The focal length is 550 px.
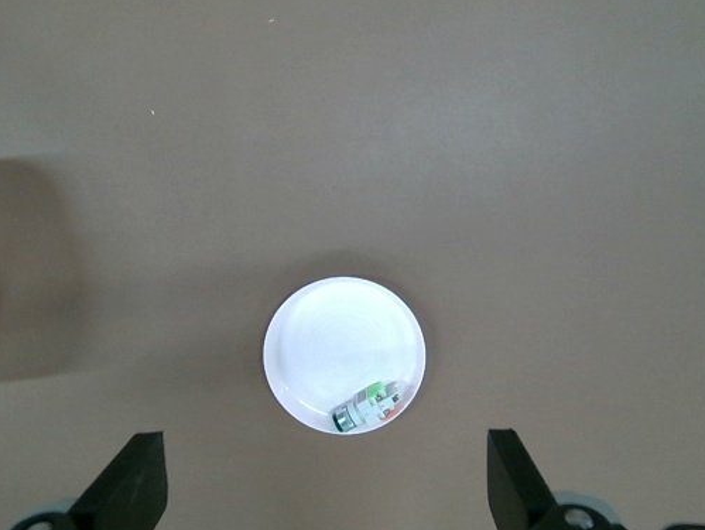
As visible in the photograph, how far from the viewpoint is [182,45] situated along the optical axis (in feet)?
1.960

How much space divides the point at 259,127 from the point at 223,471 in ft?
1.345

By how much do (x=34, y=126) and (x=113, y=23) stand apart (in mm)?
148

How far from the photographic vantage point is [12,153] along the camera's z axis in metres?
0.621

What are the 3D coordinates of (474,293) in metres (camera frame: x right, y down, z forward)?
(0.139, 0.032, 0.628)

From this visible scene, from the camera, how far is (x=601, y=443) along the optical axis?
65.0cm

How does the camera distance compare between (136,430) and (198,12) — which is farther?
(136,430)

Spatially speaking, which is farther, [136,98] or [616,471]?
[616,471]

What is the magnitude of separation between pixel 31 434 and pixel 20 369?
0.268 ft

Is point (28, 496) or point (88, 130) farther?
point (28, 496)

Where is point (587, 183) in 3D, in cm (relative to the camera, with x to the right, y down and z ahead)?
(26.3, -9.2, 60.5)

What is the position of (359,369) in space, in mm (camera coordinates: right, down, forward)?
(8, 121, 640)

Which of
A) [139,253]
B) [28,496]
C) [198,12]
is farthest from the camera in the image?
[28,496]

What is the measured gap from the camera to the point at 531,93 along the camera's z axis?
593 mm

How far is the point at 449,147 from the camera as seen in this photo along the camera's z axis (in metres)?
0.604

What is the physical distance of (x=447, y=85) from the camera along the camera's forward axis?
59.4 cm

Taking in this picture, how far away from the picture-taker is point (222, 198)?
2.040ft

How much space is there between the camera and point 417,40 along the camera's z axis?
1.930ft

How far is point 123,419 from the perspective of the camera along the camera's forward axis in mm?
664

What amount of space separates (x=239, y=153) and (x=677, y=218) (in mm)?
501

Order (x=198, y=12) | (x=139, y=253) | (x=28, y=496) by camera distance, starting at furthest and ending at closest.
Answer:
(x=28, y=496) → (x=139, y=253) → (x=198, y=12)

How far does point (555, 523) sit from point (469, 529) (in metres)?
0.635

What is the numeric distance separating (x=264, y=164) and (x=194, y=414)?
12.14 inches
